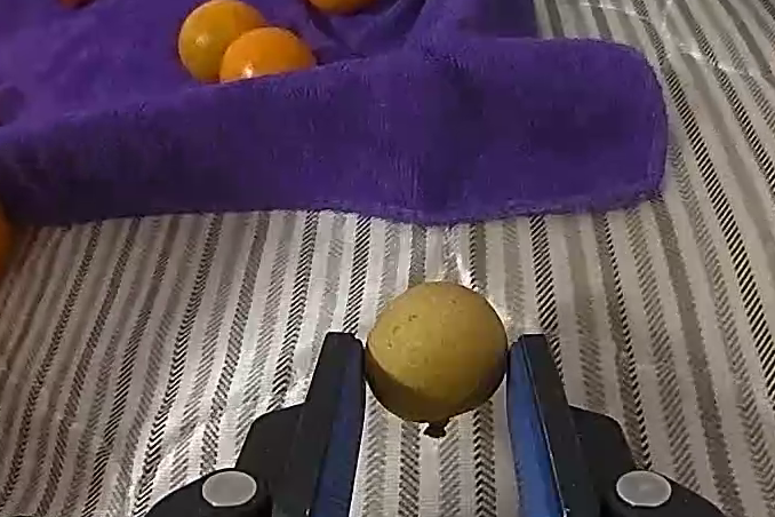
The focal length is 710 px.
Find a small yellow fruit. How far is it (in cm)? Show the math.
Location: (433, 349)
Endpoints: (395, 296), (475, 410)
Size in the image = √((475 − 395)² + (410 − 296)²) = 139 px
Actual size ≈ 2.3 cm
Depth = focal length × actual size / size in the image = 710 × 2.3 / 139 = 11.7 cm
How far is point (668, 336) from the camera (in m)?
0.15
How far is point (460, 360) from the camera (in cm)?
11.0
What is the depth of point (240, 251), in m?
0.20
